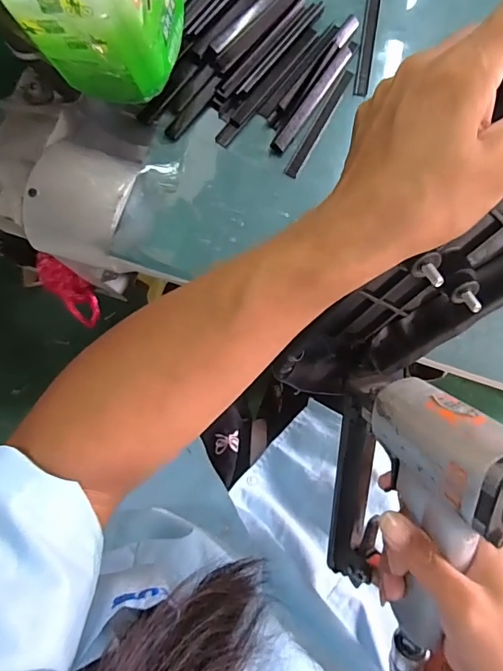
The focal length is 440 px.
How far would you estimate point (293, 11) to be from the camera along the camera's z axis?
357 mm

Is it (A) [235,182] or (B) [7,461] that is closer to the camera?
(B) [7,461]

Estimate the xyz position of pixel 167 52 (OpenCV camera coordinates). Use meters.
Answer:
(-0.057, -0.196, 0.295)

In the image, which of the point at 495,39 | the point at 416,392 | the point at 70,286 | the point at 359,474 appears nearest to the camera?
the point at 495,39

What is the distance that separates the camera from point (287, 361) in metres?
0.269

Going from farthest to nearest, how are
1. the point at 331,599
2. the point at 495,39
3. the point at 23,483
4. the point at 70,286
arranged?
the point at 70,286
the point at 331,599
the point at 23,483
the point at 495,39

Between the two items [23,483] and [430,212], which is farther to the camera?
[23,483]

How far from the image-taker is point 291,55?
14.08 inches

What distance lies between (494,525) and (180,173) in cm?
30.7

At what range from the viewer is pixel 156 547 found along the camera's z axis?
332 millimetres

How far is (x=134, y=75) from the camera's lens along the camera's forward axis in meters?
0.279

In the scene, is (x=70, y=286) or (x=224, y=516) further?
(x=70, y=286)

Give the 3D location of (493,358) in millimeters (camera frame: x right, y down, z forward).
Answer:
(189, 17, 332)

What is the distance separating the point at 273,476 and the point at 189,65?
1.327 ft

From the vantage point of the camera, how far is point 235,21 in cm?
35.5

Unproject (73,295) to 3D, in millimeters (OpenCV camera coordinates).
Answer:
(-244, -59, 624)

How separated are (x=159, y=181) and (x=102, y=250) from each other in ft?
0.234

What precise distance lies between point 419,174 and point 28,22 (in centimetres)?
23.7

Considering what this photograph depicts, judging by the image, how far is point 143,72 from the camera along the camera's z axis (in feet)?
0.923

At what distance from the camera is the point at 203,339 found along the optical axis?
20.1 centimetres

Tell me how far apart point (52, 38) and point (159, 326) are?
0.620 feet

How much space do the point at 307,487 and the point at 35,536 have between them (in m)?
0.331

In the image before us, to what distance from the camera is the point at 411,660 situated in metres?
0.309
